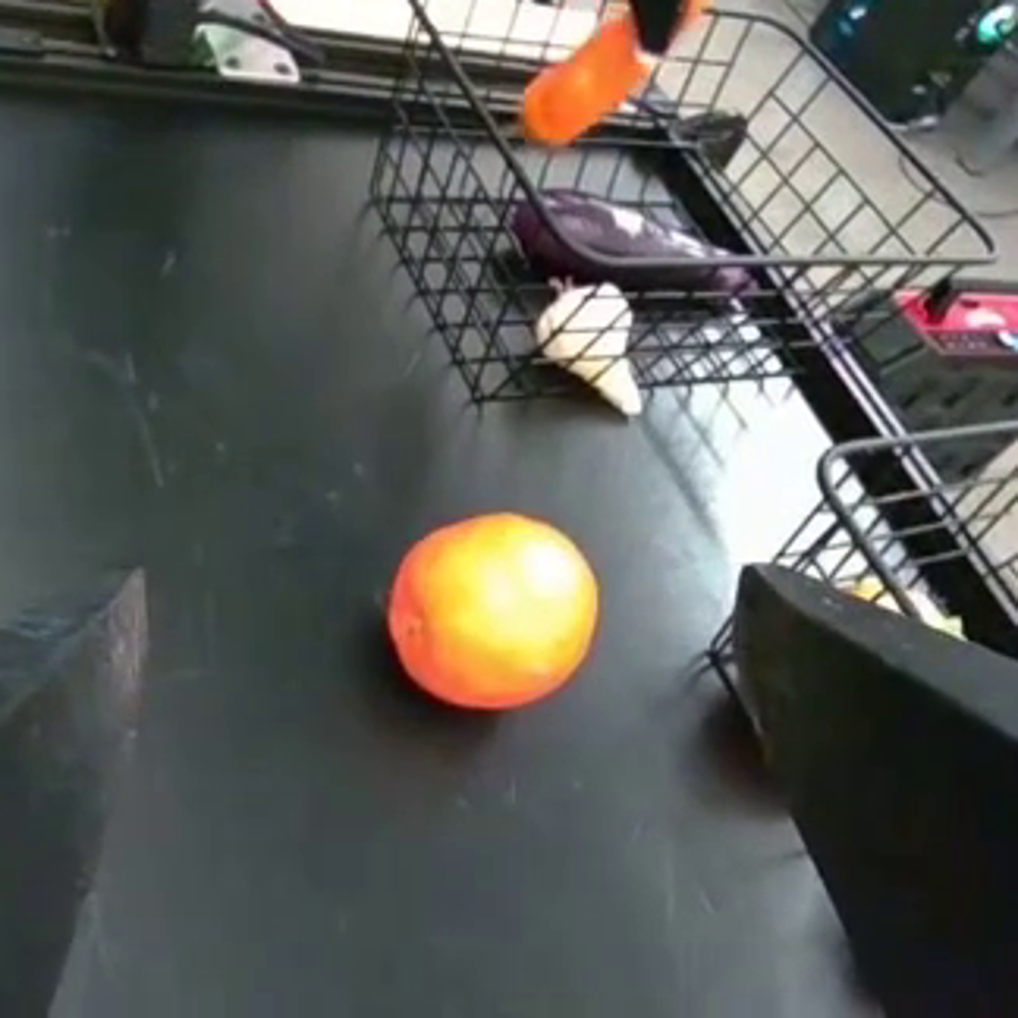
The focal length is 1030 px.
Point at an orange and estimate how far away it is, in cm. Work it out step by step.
Pixel: (491, 607)
Edge pixels: (384, 612), (598, 612)
Apparent size = 598 - 384 = 214 px
Real size ≈ 8.1 cm
Distance from the camera = focal length · real size / apparent size = 1030 · 8.1 / 214 = 39.0 cm
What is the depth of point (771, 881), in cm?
40.1
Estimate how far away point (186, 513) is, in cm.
42.4
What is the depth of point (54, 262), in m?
0.488
